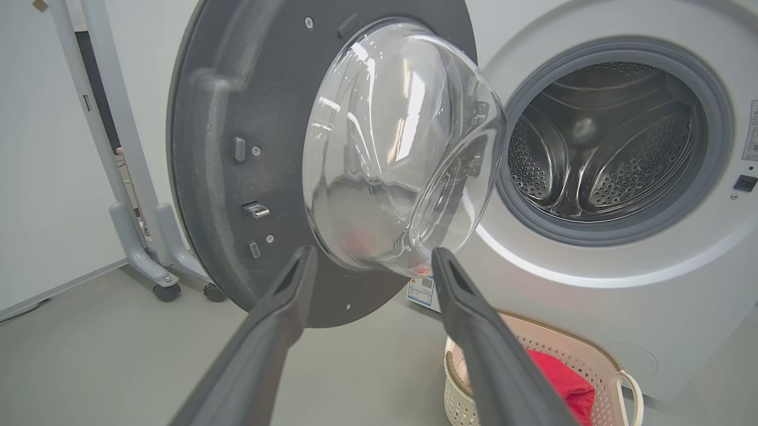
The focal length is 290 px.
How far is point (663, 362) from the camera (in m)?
0.50
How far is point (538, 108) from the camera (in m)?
0.74
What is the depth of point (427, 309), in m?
0.76
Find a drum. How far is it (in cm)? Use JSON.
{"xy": [604, 148], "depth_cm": 70.5}
